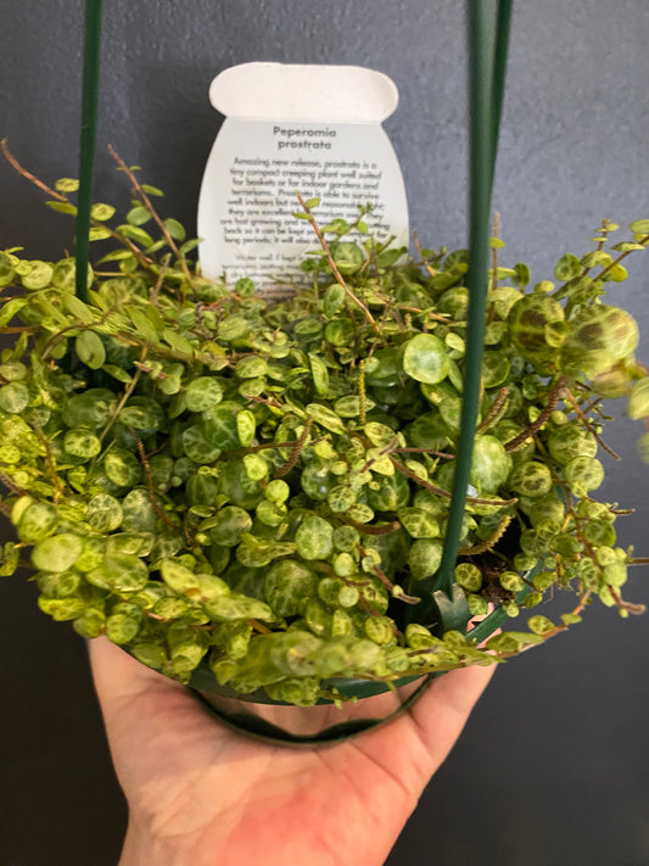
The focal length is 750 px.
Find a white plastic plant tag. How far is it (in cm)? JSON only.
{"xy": [291, 161], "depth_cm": 24.4}
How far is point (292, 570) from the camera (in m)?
0.176
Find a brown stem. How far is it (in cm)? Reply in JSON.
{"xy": [151, 211], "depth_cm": 24.3}
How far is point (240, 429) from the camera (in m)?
0.184
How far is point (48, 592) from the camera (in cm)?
16.5
